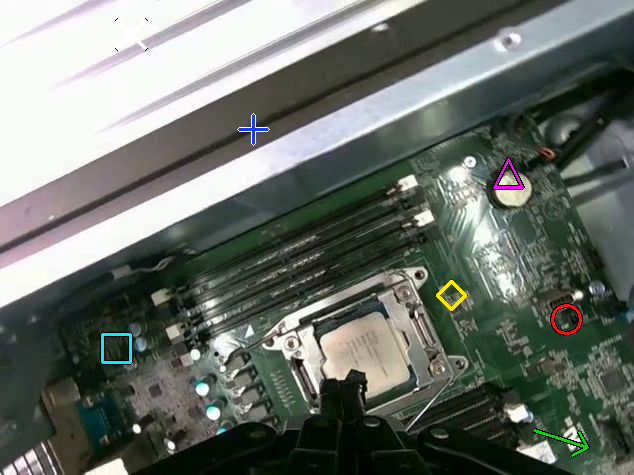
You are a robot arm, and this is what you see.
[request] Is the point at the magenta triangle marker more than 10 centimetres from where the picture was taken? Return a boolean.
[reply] true
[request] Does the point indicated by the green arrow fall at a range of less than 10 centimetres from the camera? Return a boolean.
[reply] false
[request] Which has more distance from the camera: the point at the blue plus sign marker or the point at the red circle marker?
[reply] the point at the red circle marker
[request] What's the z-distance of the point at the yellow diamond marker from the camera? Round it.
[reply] 22 centimetres
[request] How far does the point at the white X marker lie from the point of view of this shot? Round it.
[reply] 24 centimetres
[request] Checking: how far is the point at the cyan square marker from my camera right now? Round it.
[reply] 23 centimetres
